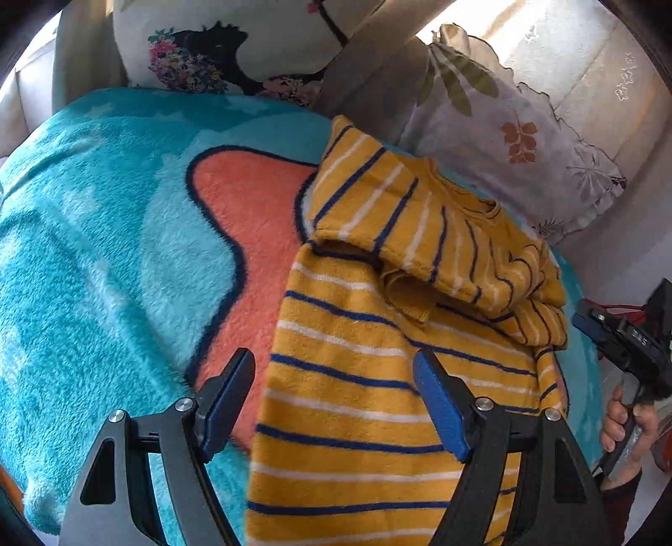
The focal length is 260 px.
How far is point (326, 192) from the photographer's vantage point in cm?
18.1

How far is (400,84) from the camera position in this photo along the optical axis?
0.29 metres

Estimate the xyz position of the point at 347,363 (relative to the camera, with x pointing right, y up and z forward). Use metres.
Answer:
(0.008, -0.047, 0.145)

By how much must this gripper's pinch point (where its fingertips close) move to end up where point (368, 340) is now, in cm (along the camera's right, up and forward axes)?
(2.2, -0.1, 2.5)

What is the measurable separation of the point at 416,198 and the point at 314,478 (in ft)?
0.70

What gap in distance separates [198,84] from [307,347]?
34.8cm

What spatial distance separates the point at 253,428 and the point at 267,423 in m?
0.01

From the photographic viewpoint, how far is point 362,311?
16.2 centimetres

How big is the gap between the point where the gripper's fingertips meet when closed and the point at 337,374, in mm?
19

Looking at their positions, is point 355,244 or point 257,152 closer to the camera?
point 355,244

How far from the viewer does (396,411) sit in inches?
5.32

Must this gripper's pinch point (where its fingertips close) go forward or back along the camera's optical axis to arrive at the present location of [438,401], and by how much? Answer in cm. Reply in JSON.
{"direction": "back", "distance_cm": 4.9}

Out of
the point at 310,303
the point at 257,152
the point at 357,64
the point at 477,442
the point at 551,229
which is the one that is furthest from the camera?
the point at 551,229

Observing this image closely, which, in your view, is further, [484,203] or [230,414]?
[484,203]

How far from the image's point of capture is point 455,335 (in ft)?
0.64

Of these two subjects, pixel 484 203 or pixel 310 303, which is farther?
pixel 484 203

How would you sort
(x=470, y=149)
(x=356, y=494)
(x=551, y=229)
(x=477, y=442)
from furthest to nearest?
(x=551, y=229), (x=470, y=149), (x=356, y=494), (x=477, y=442)

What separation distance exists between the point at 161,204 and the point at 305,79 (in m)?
0.25

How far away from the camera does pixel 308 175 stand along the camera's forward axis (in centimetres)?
23.3

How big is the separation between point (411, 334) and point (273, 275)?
105mm

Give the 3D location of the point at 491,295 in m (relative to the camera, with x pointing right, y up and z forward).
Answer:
(0.128, -0.010, 0.183)

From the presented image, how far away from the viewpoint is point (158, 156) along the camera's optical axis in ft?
0.59

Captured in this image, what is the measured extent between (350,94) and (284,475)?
0.45 m

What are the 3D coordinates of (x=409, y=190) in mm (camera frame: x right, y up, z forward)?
(64, 79, 203)

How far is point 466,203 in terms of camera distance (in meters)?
0.31

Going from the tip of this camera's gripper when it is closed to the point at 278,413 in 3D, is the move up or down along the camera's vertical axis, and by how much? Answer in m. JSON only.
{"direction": "down", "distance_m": 0.033}

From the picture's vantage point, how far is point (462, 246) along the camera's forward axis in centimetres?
20.4
